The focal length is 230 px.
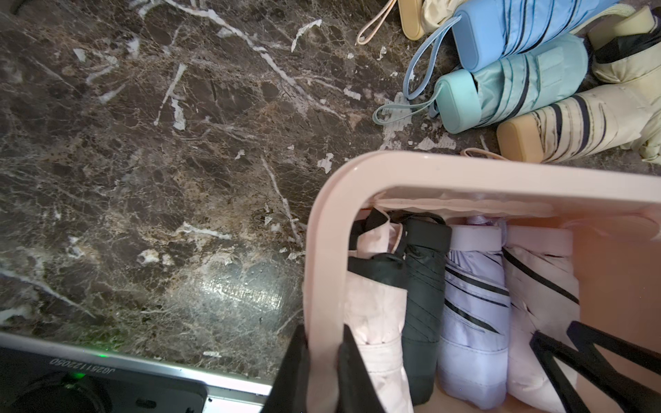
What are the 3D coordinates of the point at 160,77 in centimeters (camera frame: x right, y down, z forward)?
(-13.9, -10.3, 19.8)

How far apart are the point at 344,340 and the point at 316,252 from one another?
0.101 feet

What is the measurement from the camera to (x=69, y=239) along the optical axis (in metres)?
0.187

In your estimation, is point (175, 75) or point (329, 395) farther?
point (175, 75)

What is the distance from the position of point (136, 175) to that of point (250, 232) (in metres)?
0.104

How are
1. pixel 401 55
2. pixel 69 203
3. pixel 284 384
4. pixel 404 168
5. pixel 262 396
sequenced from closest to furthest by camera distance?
pixel 284 384 → pixel 404 168 → pixel 69 203 → pixel 262 396 → pixel 401 55

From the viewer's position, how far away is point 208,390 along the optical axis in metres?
0.209

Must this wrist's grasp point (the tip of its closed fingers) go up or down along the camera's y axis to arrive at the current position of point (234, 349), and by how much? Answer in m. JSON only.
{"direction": "down", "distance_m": 0.073}

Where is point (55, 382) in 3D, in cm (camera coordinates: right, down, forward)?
(-20.2, 12.5, 17.4)

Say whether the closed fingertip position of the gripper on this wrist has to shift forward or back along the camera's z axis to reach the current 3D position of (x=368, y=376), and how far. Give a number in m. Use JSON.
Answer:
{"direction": "back", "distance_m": 0.027}

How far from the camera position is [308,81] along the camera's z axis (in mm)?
221

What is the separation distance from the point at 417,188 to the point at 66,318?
28.0cm

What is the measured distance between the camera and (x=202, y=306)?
207mm

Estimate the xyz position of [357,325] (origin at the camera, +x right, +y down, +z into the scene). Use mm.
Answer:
(19, 60, 124)

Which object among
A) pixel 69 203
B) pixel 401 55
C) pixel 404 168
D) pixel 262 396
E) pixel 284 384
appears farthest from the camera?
pixel 401 55

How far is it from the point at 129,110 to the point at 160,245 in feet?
0.361

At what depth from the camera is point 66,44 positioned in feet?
0.607

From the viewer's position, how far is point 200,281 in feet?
0.677

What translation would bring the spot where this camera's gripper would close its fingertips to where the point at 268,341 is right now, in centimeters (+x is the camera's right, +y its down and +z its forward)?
(-5.2, 7.0, 12.3)

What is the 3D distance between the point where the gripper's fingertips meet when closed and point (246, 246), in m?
0.138

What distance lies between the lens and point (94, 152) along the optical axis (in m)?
0.190

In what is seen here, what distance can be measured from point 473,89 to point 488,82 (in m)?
0.015

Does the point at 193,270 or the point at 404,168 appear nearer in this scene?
the point at 404,168

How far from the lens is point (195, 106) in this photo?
203mm

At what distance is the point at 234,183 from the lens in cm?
21.0
